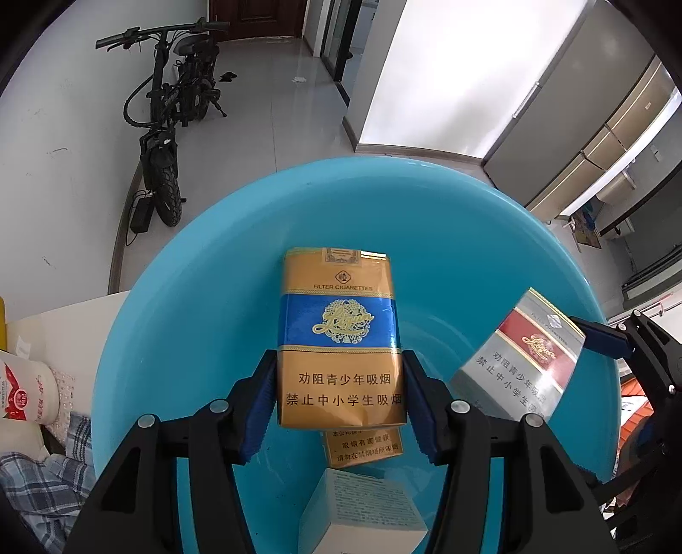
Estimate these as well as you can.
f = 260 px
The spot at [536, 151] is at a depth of 106.7 centimeters.
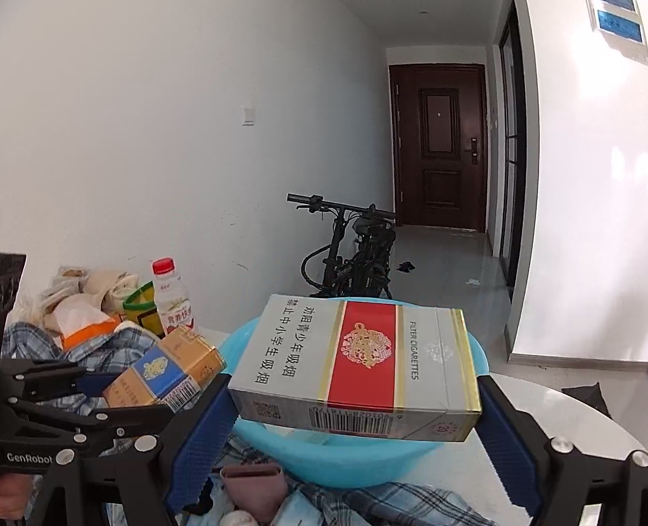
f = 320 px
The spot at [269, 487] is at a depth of 25.1 centimeters.
